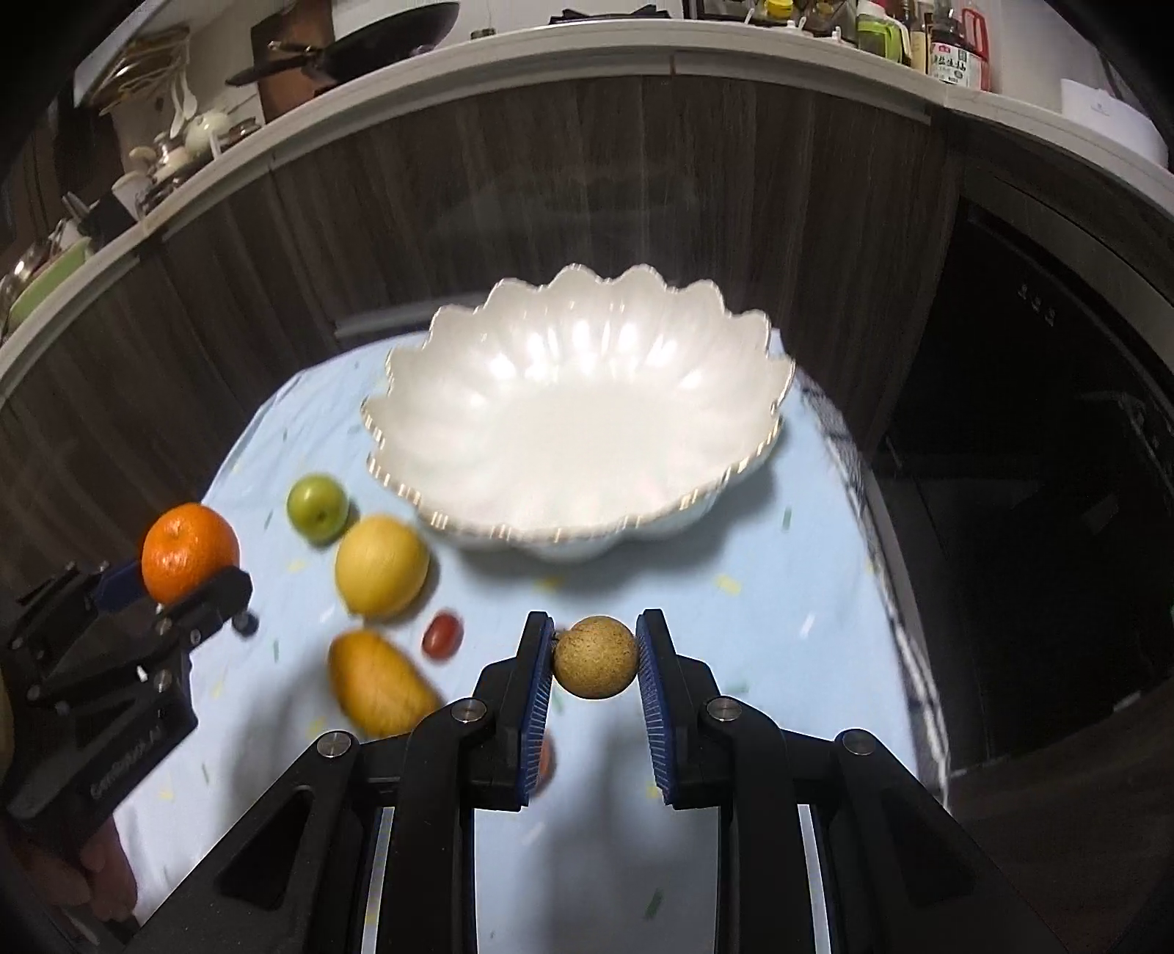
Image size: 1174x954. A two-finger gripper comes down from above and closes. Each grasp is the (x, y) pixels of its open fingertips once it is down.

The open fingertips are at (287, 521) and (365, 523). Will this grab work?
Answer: Yes

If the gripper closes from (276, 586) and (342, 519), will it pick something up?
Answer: No

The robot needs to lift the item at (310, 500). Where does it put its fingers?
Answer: [[292, 550], [358, 487]]

